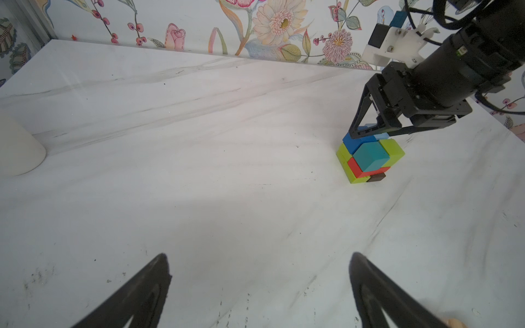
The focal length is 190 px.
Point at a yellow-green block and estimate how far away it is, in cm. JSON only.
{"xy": [389, 144], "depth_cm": 28.4}
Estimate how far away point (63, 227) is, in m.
0.21
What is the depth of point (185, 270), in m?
0.20
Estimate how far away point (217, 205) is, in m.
0.25
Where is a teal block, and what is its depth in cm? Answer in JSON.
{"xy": [370, 156], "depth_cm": 26.6}
